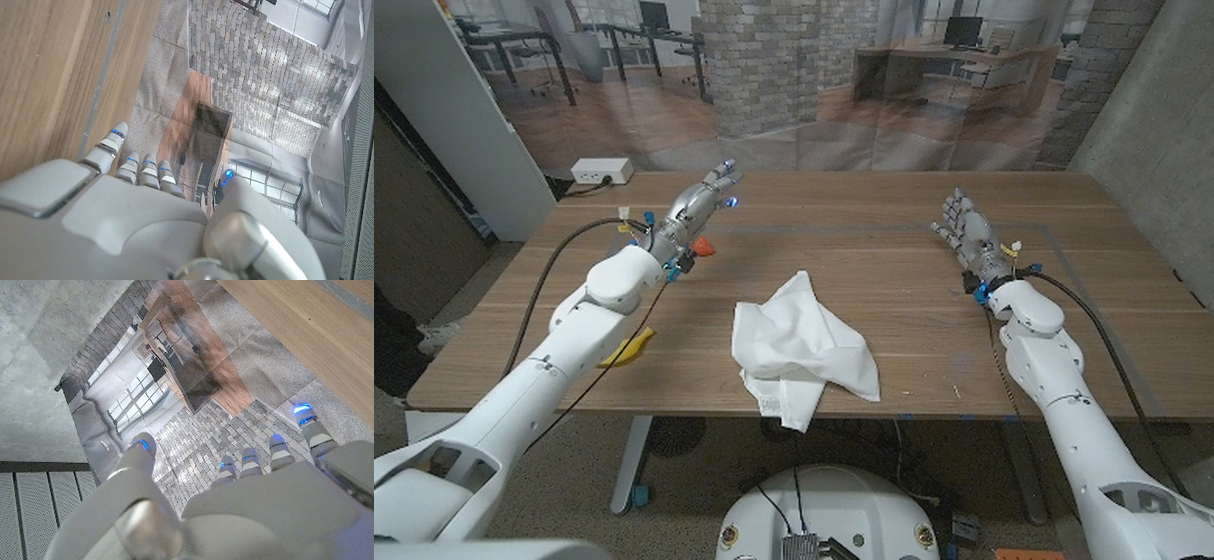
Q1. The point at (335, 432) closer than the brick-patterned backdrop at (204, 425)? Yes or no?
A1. yes

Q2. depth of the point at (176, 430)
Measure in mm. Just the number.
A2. 671

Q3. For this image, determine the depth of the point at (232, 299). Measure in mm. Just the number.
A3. 634

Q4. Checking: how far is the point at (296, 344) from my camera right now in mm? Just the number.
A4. 442

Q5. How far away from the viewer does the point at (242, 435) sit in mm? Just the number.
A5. 559

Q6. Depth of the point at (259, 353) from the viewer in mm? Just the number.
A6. 574

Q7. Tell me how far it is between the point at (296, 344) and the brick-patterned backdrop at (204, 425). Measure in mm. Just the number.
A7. 318

